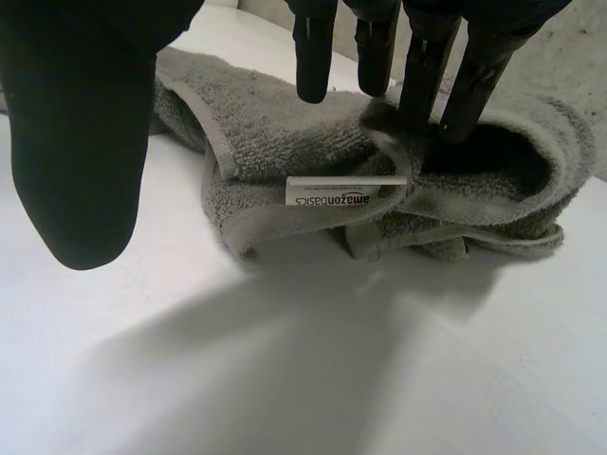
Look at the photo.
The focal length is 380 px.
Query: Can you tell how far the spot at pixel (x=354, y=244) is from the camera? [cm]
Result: 32.2
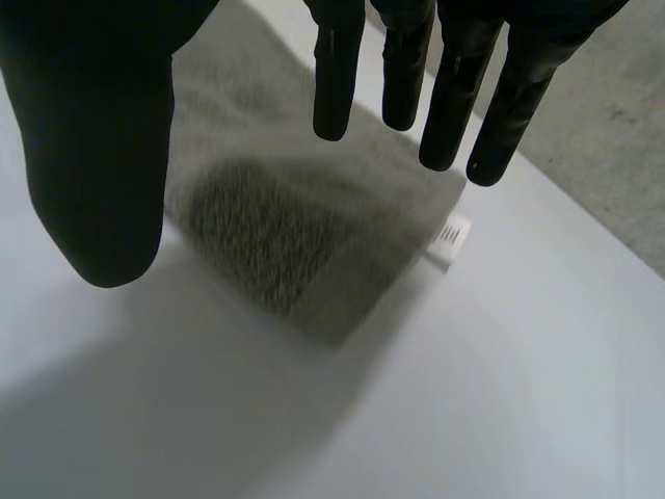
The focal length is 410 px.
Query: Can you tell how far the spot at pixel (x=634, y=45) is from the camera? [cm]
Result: 47.1
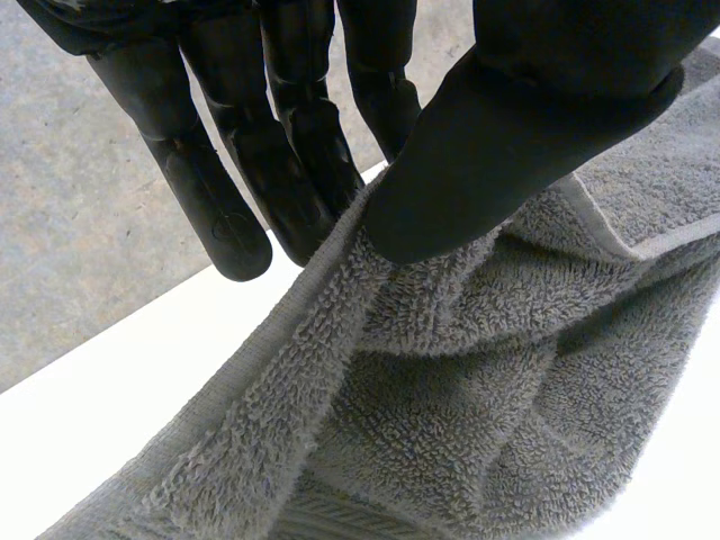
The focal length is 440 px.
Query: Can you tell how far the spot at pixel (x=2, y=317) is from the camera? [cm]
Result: 56.5
